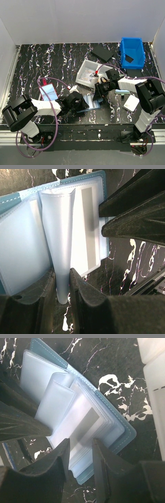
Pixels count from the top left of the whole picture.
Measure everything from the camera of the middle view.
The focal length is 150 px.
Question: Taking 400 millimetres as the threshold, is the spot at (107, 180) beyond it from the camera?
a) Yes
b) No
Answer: b

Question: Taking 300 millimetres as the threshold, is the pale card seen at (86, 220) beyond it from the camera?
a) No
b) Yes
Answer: a

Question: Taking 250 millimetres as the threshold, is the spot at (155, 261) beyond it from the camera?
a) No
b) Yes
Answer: b

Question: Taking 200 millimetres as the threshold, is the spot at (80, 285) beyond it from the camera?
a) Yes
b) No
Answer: b

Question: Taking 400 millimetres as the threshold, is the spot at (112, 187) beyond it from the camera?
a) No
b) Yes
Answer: a

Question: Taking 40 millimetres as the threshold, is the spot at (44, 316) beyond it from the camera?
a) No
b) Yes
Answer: b

